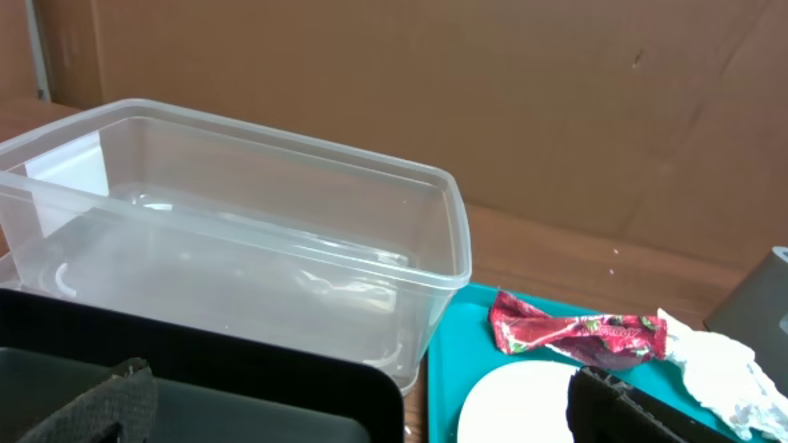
**Question:** Which way should a virtual pan shift the view, left or right, so that the white tissue drifts toward the edge?
**Answer:** left

**Question:** The black tray at [270, 407] would end up on which side, right or left, if the picture were turned through 360°?
**Answer:** left

